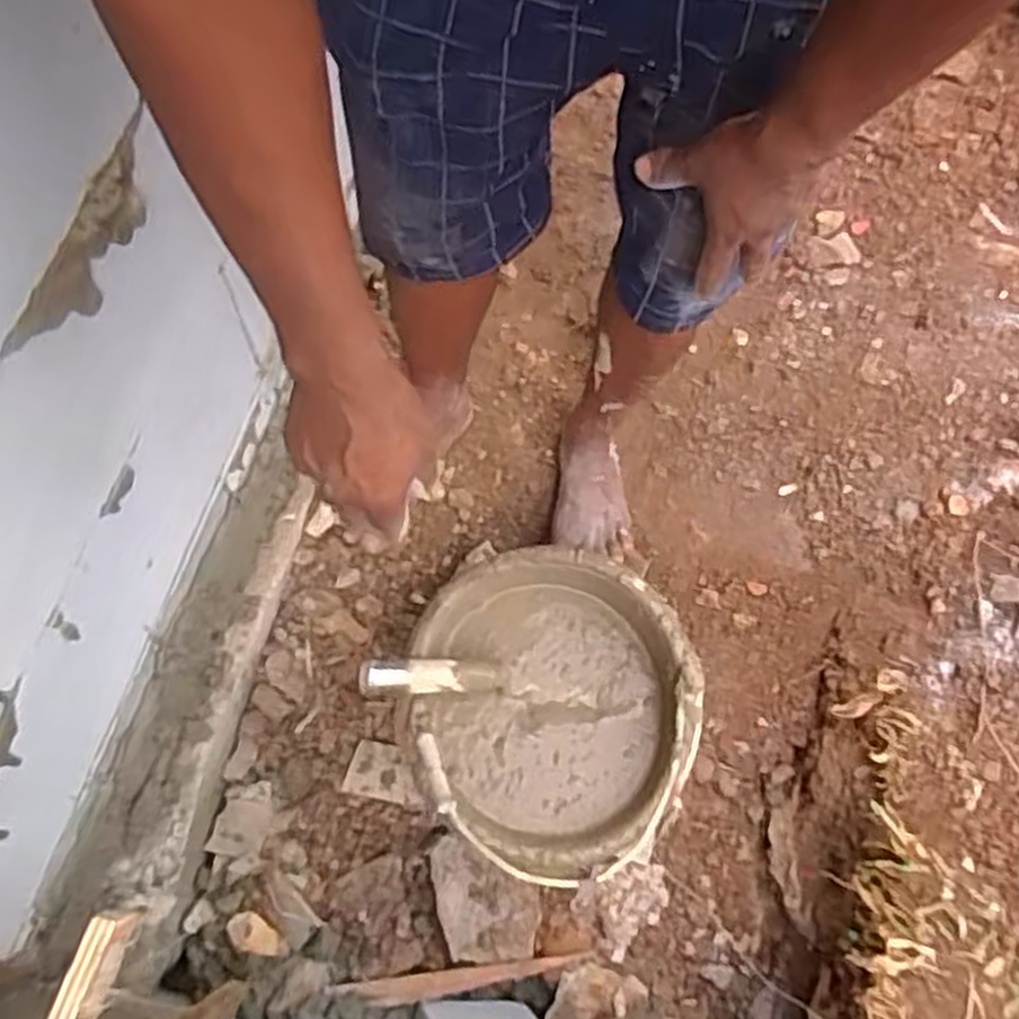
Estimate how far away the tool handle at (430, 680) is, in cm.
81.8
